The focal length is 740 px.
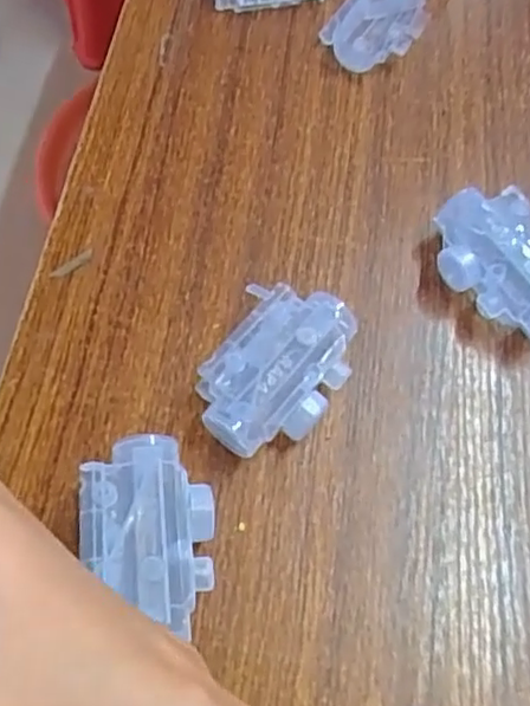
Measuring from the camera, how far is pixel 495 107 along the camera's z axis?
0.374 meters

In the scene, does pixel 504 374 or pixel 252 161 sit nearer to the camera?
pixel 504 374

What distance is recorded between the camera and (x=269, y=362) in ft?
0.913

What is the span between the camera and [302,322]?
0.930 ft

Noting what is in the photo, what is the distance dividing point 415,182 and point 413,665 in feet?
0.695

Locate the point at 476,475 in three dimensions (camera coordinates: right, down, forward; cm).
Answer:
(8.3, 4.8, 29.2)

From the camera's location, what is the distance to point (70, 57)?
1.244 m

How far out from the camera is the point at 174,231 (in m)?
0.330

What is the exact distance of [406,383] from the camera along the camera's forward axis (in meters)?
0.308

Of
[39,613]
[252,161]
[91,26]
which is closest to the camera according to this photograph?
[39,613]

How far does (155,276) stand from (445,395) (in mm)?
133

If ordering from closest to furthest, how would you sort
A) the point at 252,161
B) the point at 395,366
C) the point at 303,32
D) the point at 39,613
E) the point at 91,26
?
the point at 39,613 < the point at 395,366 < the point at 252,161 < the point at 303,32 < the point at 91,26

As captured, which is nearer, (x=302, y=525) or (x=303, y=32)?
(x=302, y=525)

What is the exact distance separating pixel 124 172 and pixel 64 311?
0.254 feet

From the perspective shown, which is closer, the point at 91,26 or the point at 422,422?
the point at 422,422

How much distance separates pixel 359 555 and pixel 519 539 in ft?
0.205

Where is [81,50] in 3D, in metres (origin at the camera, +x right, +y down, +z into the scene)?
(-0.317, -0.521, 1.258)

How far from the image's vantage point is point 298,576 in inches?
10.69

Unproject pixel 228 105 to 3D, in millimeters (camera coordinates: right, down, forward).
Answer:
(-18, -123, 366)

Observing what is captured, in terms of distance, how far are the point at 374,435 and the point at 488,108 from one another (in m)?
0.188

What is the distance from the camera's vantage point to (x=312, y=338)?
283 millimetres

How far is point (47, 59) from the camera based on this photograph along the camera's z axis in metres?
1.309

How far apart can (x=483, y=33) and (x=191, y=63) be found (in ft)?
0.512
